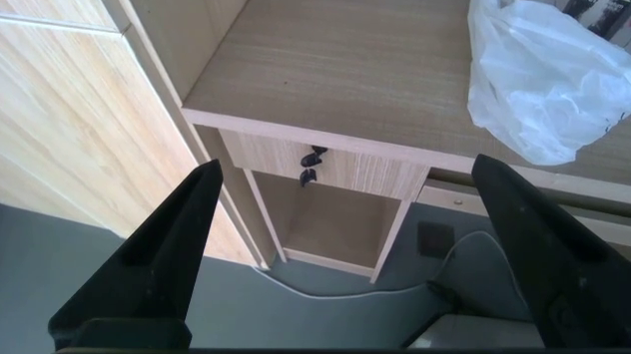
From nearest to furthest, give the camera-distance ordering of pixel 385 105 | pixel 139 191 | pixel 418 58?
1. pixel 385 105
2. pixel 418 58
3. pixel 139 191

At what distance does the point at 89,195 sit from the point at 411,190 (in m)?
0.689

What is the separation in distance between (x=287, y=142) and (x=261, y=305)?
0.683 meters

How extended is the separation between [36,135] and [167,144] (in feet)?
0.817

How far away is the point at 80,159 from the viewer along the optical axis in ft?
1.864

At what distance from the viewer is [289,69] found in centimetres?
43.9

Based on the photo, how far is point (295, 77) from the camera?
430 mm

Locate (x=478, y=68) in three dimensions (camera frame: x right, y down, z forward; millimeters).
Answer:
(182, -121, 364)

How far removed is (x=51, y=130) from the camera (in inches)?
19.77

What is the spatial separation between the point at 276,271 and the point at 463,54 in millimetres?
793

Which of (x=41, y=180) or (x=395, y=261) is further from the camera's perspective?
(x=395, y=261)

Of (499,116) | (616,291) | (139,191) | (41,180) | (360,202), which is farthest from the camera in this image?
(360,202)

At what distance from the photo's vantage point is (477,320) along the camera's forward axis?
2.870 feet

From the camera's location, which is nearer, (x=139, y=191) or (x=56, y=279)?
(x=139, y=191)

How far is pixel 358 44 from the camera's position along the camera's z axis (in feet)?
1.523

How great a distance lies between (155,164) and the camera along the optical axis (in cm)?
52.6

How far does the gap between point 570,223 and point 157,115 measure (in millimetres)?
429

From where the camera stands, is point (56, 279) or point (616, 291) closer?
point (616, 291)

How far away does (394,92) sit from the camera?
0.411m

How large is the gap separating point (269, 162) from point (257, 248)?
42.7cm

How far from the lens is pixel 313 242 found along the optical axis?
3.038 ft

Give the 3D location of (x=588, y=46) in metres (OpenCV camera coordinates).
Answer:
(0.236, -0.113, 0.282)

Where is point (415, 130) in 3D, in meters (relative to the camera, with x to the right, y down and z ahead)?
(0.116, -0.054, 0.377)
